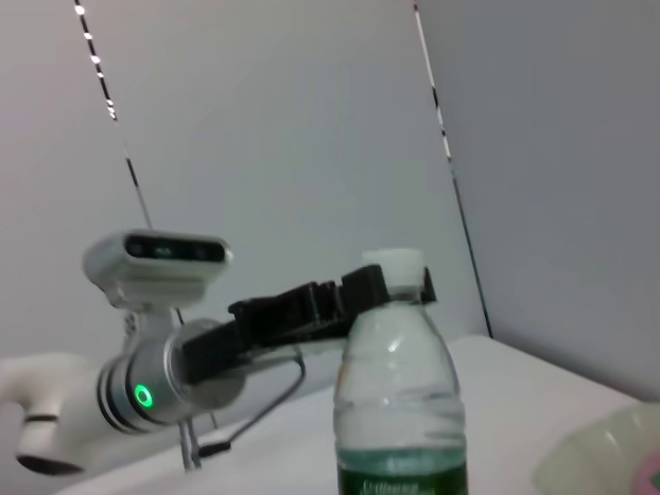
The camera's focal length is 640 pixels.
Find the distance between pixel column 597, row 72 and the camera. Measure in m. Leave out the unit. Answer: 0.584
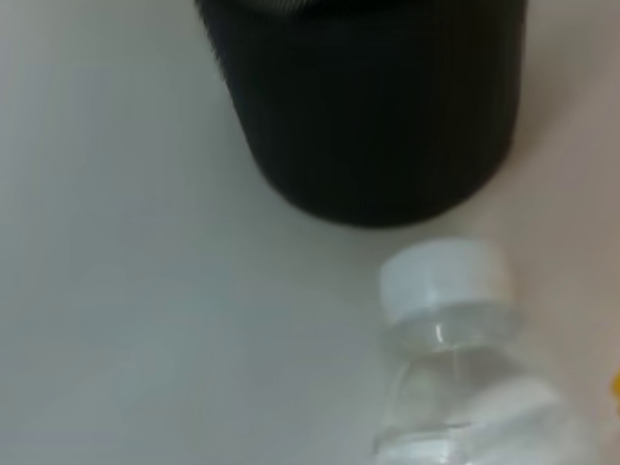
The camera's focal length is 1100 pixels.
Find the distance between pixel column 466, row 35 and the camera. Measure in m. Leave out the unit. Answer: 0.242
